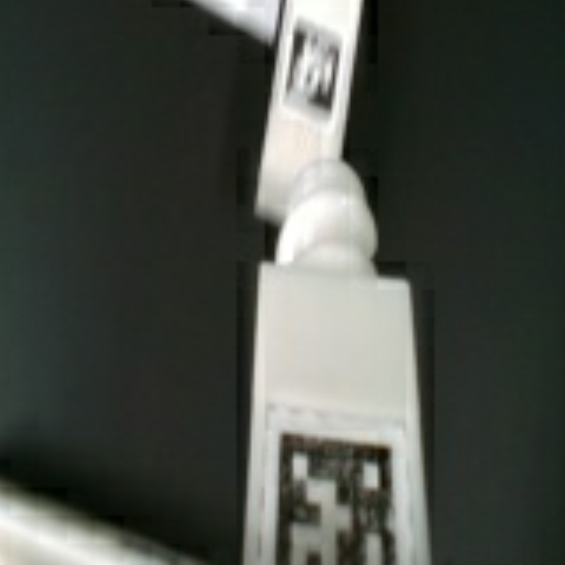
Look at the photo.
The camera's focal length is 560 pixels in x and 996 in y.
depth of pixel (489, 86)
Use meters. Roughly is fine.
0.27 meters

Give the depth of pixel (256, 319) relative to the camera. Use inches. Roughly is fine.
9 inches

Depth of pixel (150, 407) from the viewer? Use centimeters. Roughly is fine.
23 centimeters

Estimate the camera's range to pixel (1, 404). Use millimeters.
226 millimeters

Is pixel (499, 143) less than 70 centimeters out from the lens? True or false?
True

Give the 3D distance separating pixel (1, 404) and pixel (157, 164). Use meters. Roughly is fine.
0.08 meters

